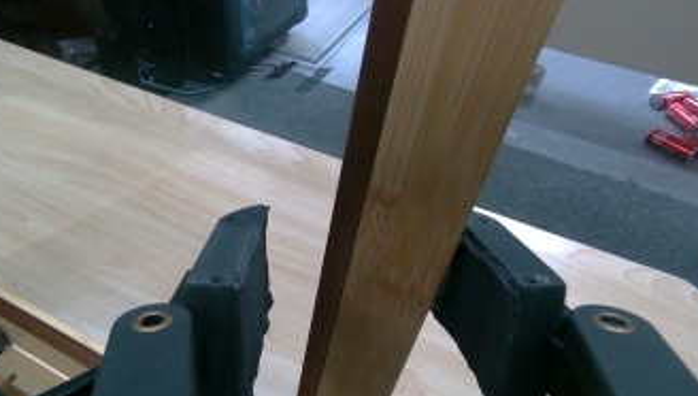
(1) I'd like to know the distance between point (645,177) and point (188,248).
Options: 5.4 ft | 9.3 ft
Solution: 5.4 ft
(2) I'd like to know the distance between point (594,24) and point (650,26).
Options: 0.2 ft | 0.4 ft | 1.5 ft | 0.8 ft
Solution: 0.4 ft
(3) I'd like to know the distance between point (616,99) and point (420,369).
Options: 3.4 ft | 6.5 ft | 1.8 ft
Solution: 6.5 ft
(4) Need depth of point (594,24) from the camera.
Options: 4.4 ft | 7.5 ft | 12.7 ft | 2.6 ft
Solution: 4.4 ft
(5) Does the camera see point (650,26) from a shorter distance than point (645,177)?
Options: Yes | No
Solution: Yes
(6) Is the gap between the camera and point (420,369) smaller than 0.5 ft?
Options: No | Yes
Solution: No
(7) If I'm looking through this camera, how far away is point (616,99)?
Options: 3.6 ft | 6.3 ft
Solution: 6.3 ft
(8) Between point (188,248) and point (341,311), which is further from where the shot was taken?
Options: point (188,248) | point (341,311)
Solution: point (188,248)
